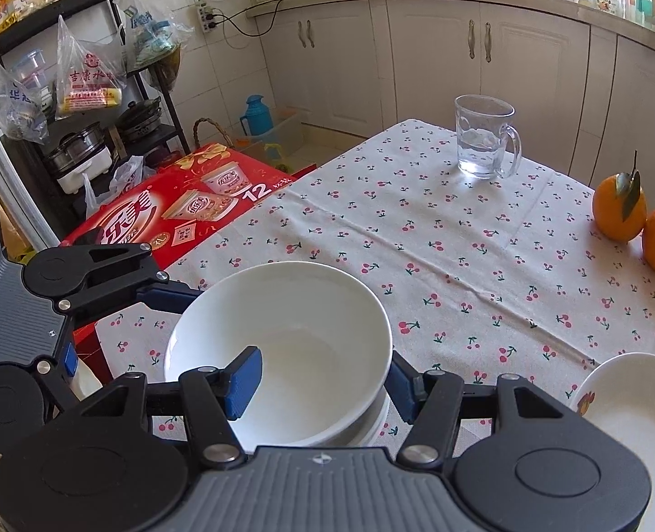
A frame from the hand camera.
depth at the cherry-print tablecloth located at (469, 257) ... 318 mm
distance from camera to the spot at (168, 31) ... 866 mm
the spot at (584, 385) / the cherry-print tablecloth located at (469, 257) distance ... 178 mm
